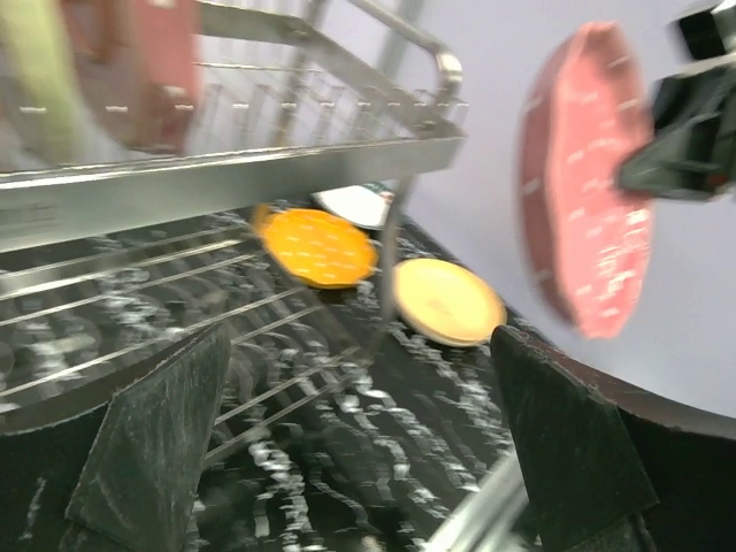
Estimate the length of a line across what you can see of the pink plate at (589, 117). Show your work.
Physical size ≈ 18.0 cm
Edges: (584, 334), (588, 23)
Size in the image = √((588 − 584)² + (334 − 23)²) = 311 px
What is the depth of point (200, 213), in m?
0.225
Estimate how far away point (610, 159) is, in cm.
32.5
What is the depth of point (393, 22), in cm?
39.8
